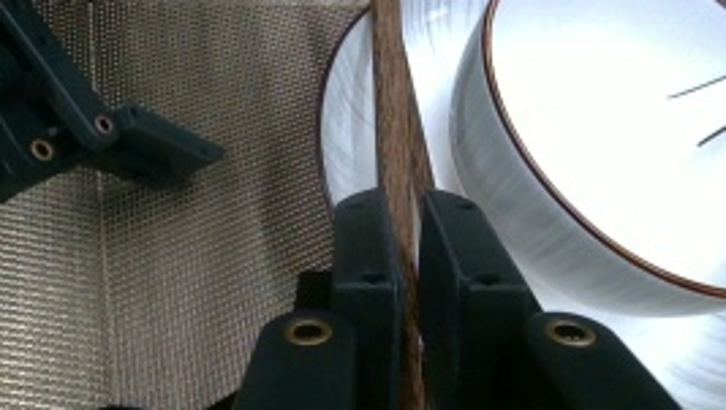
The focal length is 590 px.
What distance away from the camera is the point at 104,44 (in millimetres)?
211

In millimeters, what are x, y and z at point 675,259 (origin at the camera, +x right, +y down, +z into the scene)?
(92, 16, 176)

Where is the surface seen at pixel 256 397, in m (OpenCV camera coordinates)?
(-0.011, 0.020, 0.061)

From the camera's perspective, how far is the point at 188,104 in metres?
0.210

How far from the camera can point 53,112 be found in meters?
0.139

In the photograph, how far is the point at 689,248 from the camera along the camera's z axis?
17.9 centimetres

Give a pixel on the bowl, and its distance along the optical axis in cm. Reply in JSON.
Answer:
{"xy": [640, 161], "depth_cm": 19.2}

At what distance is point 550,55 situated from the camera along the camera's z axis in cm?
18.7

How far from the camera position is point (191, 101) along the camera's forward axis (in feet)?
0.691

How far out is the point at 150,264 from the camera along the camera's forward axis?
0.180 m

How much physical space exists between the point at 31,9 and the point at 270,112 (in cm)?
9.2

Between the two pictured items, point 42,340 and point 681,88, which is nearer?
point 42,340

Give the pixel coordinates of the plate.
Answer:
(368,80)

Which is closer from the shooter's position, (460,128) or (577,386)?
(577,386)

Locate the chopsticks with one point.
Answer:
(392,52)

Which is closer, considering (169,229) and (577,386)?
(577,386)

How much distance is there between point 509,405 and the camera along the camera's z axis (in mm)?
77

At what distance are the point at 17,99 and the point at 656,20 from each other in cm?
18.5

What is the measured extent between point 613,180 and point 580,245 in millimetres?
56

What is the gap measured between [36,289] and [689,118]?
0.207 metres
